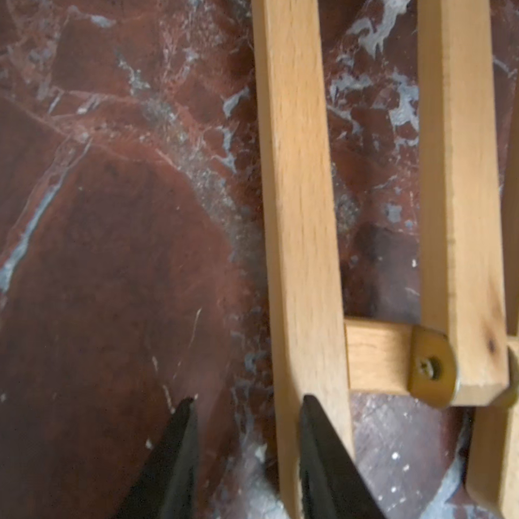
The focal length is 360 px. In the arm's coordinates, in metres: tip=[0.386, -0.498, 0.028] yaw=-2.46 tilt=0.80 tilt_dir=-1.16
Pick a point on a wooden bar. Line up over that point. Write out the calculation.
Wooden bar: at (308, 334)
Spot straight below the gripper: (233, 401)
Gap right in the image ≈ 0.015 m
Gap up in the image ≈ 0.019 m
Image right, in the arm's axes = (cos(yaw), sin(yaw)) = (cos(-2.46), sin(-2.46)) = (-0.777, -0.630)
Image up, in the arm's axes = (-sin(yaw), cos(yaw)) = (0.630, -0.777)
Move = gap right × image right + gap up × image up = 0.015 × (-0.777, -0.630) + 0.019 × (0.630, -0.777) = (0.000, -0.024) m
New position = tip + move = (0.386, -0.498) + (0.000, -0.024) = (0.386, -0.522) m
Length of the move = √(0.000² + (-0.024)²) = 0.024 m
Lined up before moving (within 0.02 m)? 0.024 ≥ 0.02, so no
